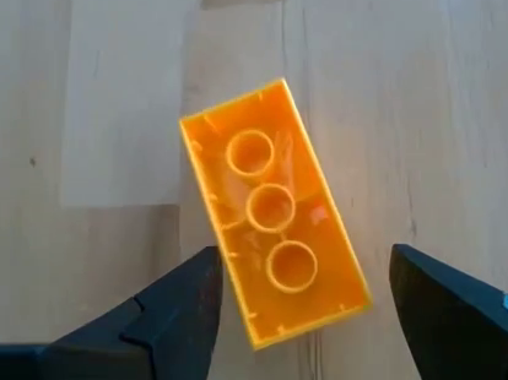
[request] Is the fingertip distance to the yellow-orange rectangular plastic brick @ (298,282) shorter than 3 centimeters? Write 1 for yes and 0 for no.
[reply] 1
